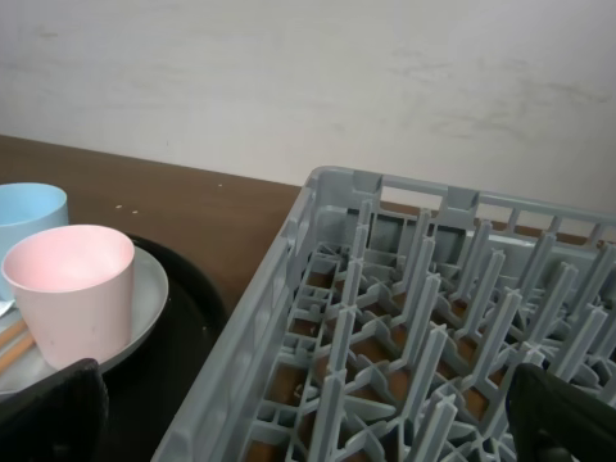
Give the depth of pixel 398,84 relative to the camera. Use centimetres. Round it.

55 centimetres

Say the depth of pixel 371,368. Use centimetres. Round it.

31 centimetres

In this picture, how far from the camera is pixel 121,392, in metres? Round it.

0.28 metres

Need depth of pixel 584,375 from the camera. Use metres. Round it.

0.33 metres

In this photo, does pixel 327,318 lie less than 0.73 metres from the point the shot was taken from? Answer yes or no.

Yes

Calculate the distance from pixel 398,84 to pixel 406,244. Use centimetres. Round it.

23 centimetres

